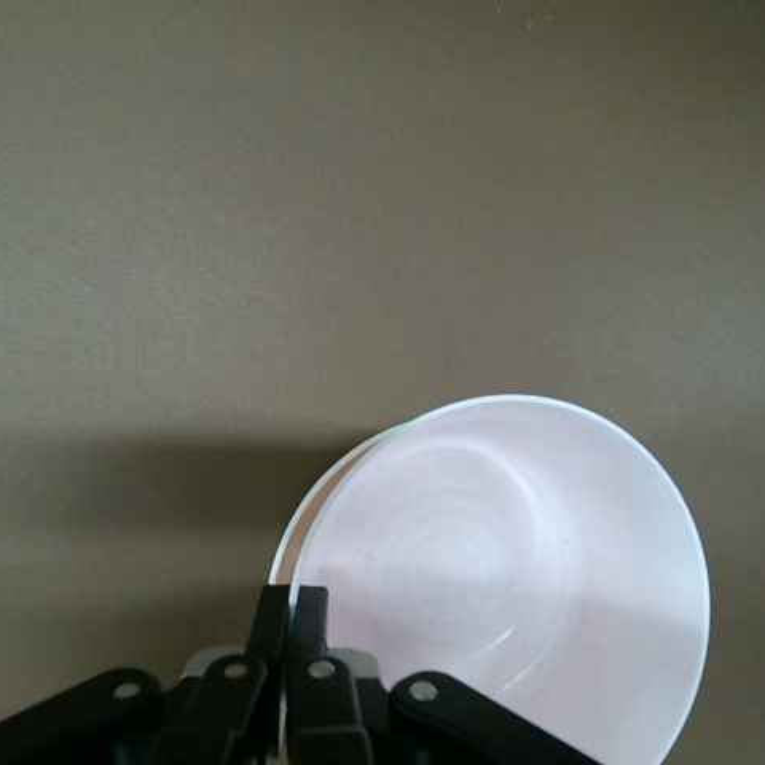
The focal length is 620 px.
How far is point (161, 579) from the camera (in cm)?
21.4
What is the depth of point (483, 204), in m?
0.24
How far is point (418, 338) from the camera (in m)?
0.23
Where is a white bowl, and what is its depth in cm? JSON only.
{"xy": [502, 542], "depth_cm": 20.4}
